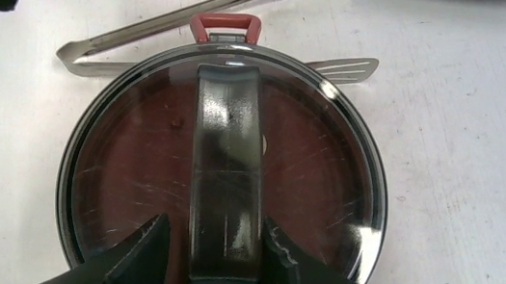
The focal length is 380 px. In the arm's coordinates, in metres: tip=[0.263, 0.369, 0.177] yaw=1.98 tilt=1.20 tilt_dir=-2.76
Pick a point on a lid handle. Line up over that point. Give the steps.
Lid handle: at (225, 138)
Where the gripper would land: (212, 224)
Error right in the image ~ 0.003 m
Error up in the image ~ 0.024 m
Image right, in the arm's axes = (cos(yaw), sin(yaw)) = (cos(1.98), sin(1.98)) = (-0.398, 0.917)
Image up, in the arm's axes = (-sin(yaw), cos(yaw)) = (-0.917, -0.398)
Move = error right * image right + error up * image up = 0.003 * (-0.398, 0.917) + 0.024 * (-0.917, -0.398) = (-0.023, -0.007) m
New position = tip + move = (0.263, 0.369) + (-0.023, -0.007) = (0.240, 0.362) m
Length of the move = sqrt((-0.023)**2 + (-0.007)**2) = 0.024 m
Already lined up (within 0.02 m)? 0.024 >= 0.02, so no
